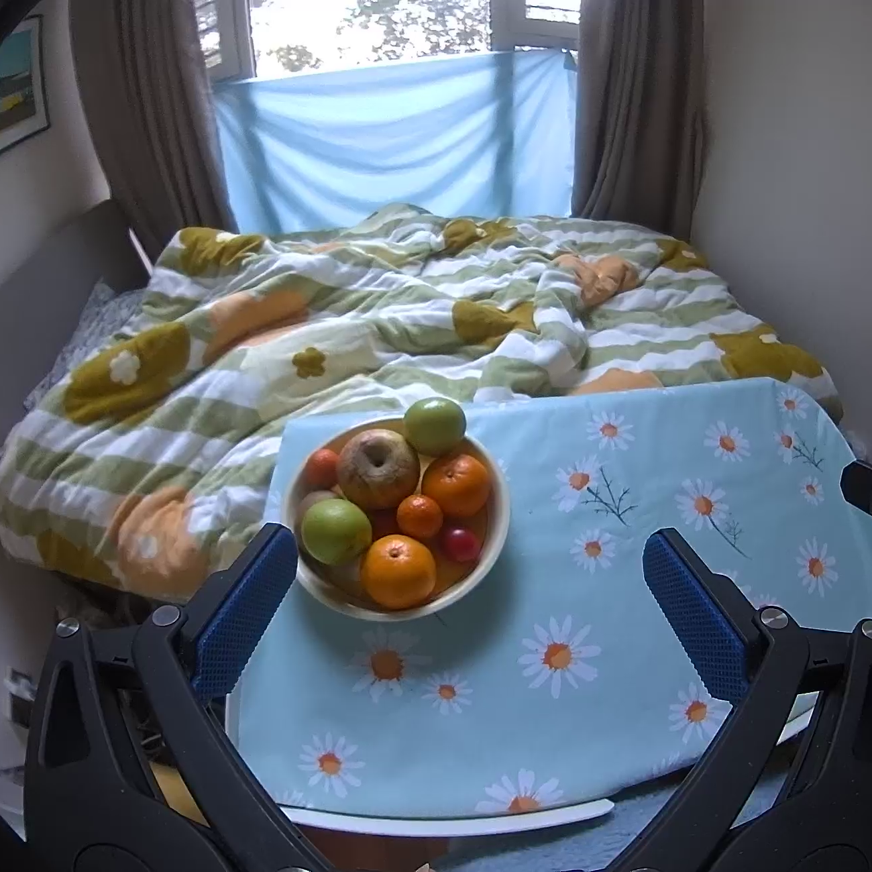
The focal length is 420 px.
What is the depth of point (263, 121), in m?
1.066
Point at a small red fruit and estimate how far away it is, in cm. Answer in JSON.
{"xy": [462, 544], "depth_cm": 31.6}
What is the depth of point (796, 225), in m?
0.761
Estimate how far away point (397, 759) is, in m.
0.218
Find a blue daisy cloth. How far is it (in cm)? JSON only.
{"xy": [609, 604], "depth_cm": 30.2}
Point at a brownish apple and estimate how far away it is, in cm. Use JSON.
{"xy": [378, 467], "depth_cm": 33.6}
